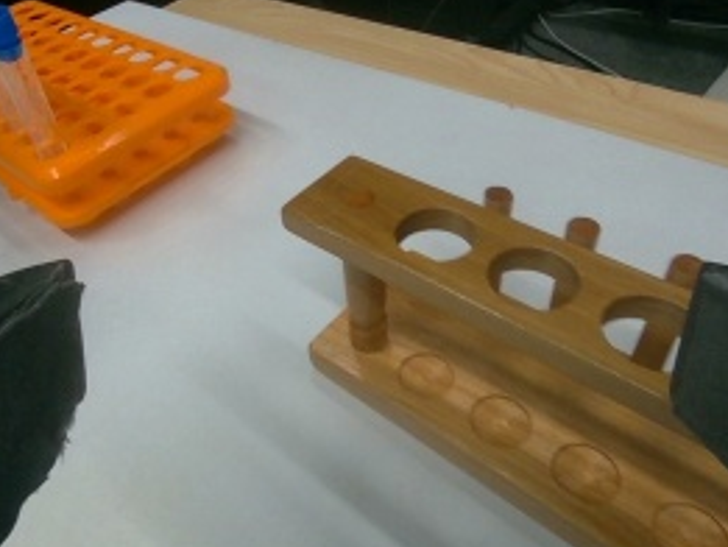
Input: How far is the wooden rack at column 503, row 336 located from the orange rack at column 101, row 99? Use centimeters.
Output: 27.9 centimeters
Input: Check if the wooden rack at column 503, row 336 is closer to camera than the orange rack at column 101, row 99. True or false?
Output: True
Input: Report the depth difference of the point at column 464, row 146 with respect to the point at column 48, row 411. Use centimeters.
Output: 27.1 centimeters
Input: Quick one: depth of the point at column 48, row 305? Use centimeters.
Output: 7.2 centimeters
